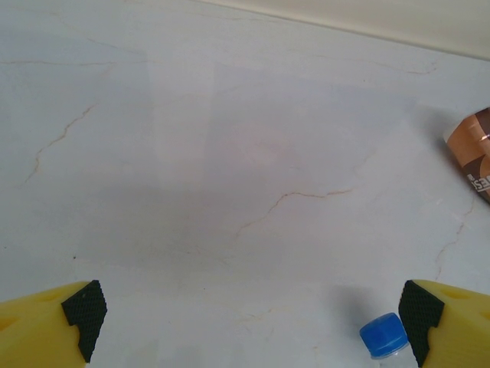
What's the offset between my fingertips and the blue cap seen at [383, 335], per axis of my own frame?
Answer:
right by 9.0 cm, down by 10.4 cm, forward by 6.6 cm
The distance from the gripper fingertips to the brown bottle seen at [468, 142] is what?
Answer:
approx. 32.8 cm
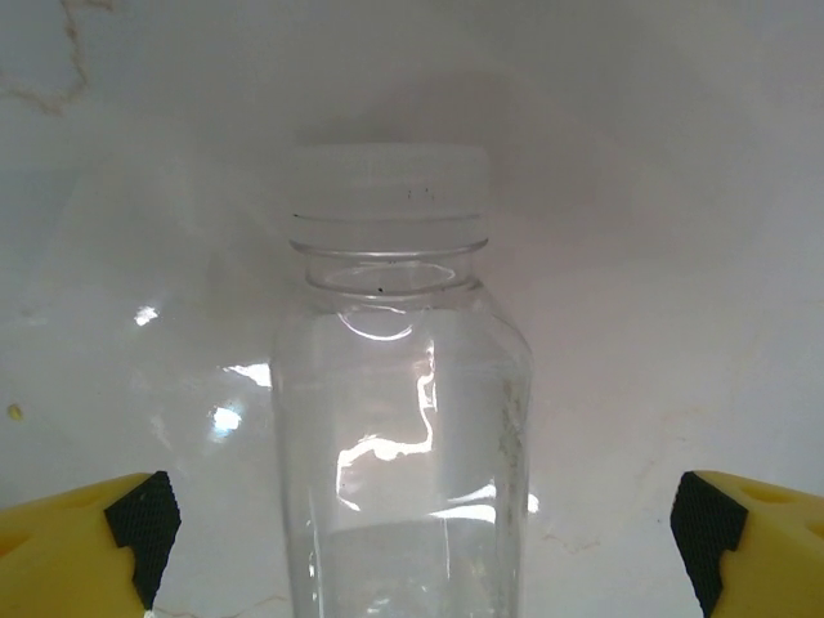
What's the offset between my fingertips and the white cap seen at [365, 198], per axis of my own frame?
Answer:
left by 1.5 cm, up by 3.9 cm, forward by 6.7 cm
